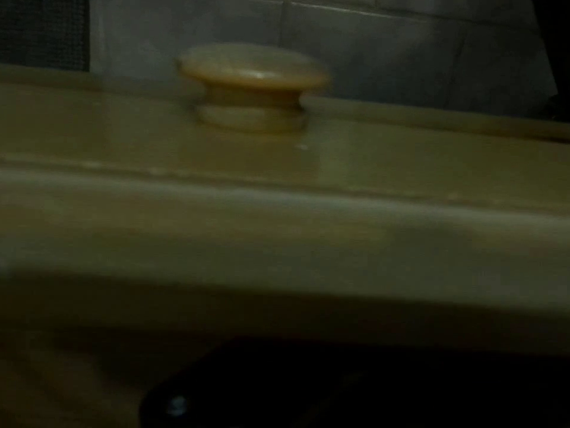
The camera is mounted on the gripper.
Report the depth value at the knob at pixel column 253, row 89.
a) 4.7 in b) 2.5 in

a) 4.7 in

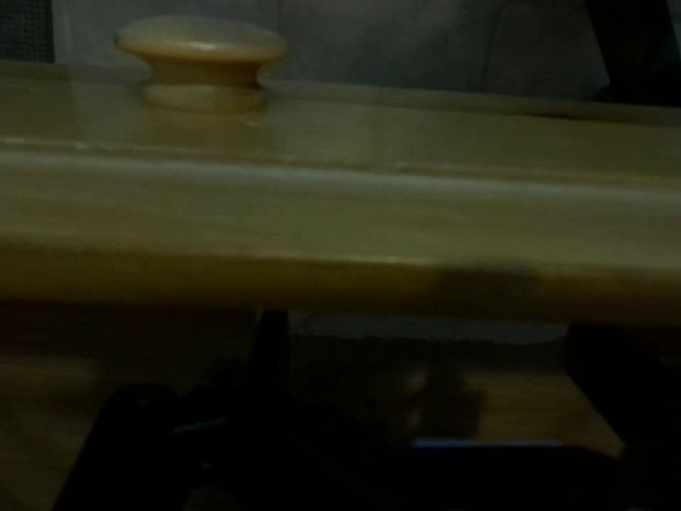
Report the depth value at point column 537, row 172.
a) 2.9 in b) 4.4 in c) 6.7 in

b) 4.4 in

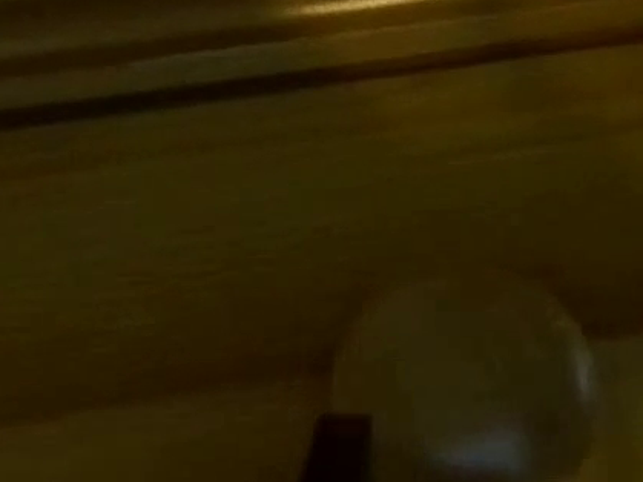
Report the depth value at the round knob at pixel column 467, row 382.
a) 7.1 in b) 19.0 in c) 11.6 in

a) 7.1 in

